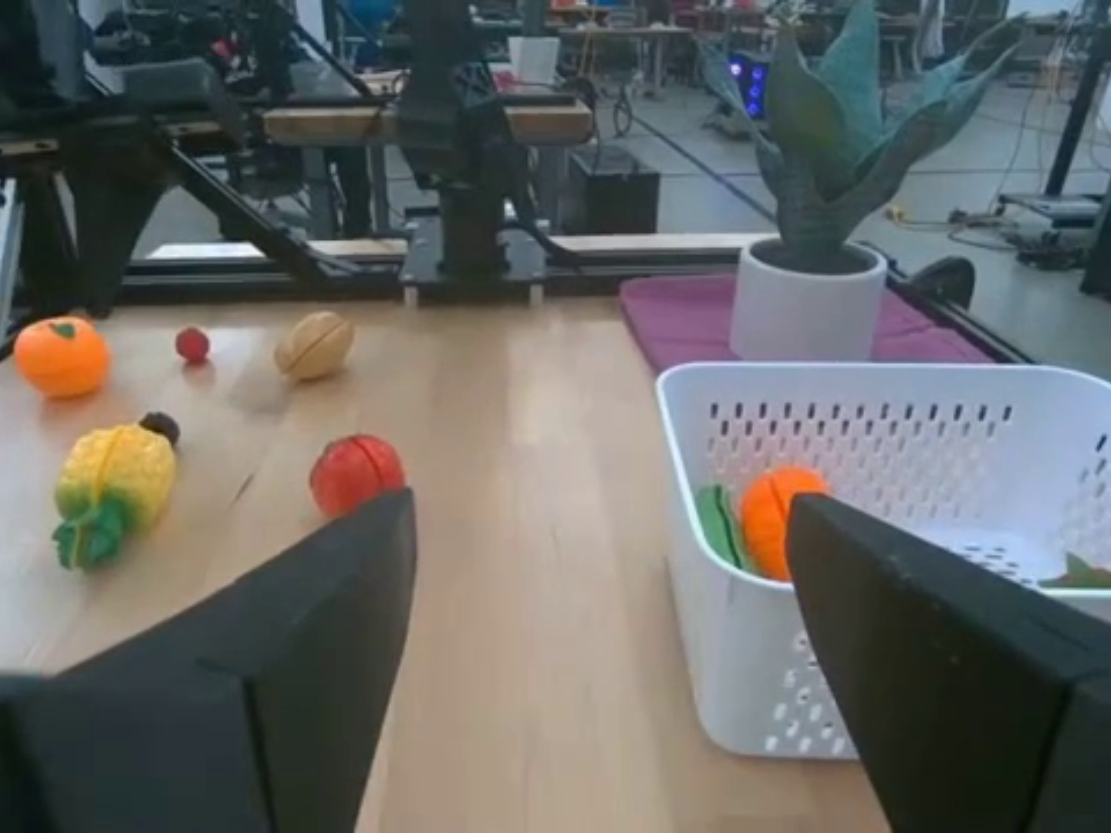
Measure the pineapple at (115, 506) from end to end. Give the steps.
Actual span ≈ 6.2 cm
Opposite edges: (115, 429), (115, 554)
Apparent span = 554 - 429 = 125 px
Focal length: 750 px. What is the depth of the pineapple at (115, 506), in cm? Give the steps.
Depth = focal length * actual span / apparent span = 750 * 6.2 / 125 = 37.2 cm
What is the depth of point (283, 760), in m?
0.06
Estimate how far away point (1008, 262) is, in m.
3.50
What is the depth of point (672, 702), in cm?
28.3
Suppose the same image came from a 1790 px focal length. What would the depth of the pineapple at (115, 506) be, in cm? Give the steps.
Depth = focal length * actual span / apparent span = 1790 * 6.2 / 125 = 88.8 cm
